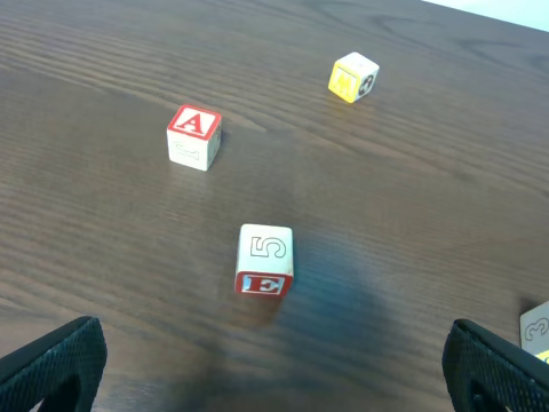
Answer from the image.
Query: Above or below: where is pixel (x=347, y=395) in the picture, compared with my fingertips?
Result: Below.
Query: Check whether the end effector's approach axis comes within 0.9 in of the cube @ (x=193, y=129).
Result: No.
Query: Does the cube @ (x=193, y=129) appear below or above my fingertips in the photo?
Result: Above.
